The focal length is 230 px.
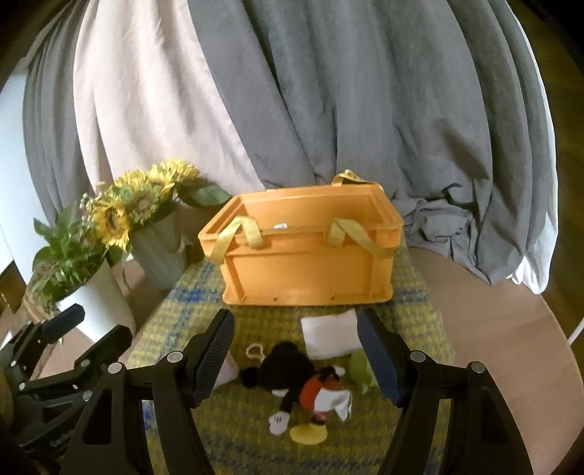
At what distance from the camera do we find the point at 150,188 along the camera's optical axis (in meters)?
0.310

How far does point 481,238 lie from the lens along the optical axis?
1.141 feet

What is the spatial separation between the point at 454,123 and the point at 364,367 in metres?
0.402

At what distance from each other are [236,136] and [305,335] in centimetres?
45.7

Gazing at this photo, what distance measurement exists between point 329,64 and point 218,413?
0.563 meters

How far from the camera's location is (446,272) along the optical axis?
0.379 m

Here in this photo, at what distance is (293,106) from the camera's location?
1.165 feet

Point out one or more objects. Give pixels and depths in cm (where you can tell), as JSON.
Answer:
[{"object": "orange crate", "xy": [310, 255], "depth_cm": 30.6}, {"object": "wooden table", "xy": [511, 347]}, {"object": "mouse plush", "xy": [292, 380], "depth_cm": 20.3}]

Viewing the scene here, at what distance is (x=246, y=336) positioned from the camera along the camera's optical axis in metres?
0.318

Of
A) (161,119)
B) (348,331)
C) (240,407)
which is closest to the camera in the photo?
(240,407)

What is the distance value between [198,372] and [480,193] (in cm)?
50.2

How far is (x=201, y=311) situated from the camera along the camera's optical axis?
37.0 cm

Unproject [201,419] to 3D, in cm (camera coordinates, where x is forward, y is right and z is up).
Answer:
(20.2, -11.7, -20.8)

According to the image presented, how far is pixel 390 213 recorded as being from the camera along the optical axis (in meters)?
0.294

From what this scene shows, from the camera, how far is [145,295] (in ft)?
1.429

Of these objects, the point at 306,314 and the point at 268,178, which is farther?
the point at 268,178

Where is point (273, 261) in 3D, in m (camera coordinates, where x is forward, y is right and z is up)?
(0.319, -0.032, -0.014)

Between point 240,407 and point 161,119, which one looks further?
point 161,119
